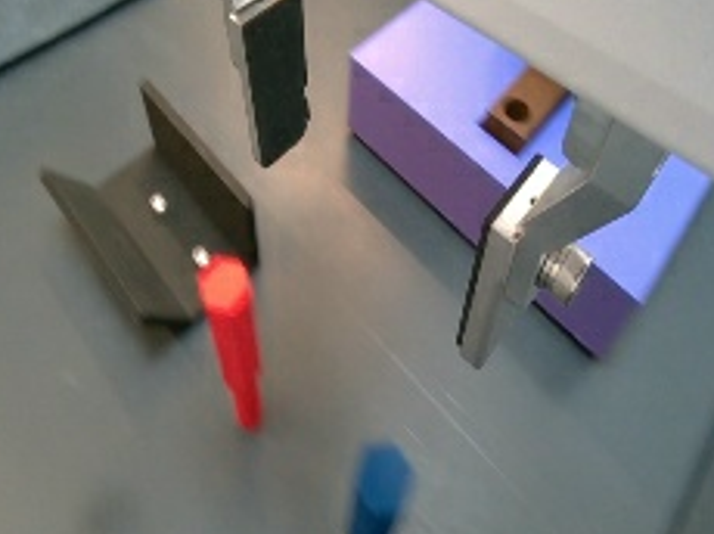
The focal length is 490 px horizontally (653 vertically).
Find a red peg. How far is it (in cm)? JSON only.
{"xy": [225, 290], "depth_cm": 20.9}
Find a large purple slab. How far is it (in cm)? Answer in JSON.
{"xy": [423, 85], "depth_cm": 34.3}
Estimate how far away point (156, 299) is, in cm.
29.8
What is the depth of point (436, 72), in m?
0.350
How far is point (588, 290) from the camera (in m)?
0.297
